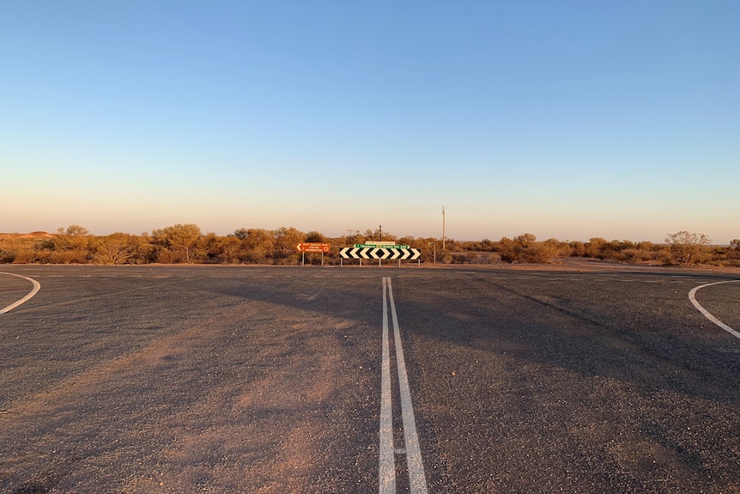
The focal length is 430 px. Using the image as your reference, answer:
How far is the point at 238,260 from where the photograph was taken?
123 feet

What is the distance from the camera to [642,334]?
815 centimetres

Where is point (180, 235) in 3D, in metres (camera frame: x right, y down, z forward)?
(-17.13, -1.01, 39.16)

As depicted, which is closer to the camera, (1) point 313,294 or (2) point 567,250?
(1) point 313,294

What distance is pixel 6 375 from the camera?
5.67m

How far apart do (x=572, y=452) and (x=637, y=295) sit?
38.5ft

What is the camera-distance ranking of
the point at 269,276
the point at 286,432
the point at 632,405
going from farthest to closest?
the point at 269,276, the point at 632,405, the point at 286,432

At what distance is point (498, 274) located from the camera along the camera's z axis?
21078 mm

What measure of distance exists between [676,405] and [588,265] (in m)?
32.0

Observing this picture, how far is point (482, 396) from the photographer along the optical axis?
4.84m

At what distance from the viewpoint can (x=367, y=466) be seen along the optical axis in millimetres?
3352

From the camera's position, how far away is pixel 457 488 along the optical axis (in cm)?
308

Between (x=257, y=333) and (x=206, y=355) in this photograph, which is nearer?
(x=206, y=355)

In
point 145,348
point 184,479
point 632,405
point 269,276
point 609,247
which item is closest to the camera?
point 184,479

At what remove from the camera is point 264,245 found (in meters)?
41.7

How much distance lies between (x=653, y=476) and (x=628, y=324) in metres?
6.67

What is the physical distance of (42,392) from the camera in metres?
5.04

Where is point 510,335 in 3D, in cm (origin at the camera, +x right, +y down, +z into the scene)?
(258, 162, 795)

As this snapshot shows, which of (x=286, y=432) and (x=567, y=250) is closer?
(x=286, y=432)

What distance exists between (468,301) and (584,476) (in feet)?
28.8

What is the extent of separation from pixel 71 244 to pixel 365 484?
43.0 m

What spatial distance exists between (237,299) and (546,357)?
8675mm

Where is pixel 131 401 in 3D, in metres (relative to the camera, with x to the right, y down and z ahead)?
(-2.60, 1.69, 4.73)
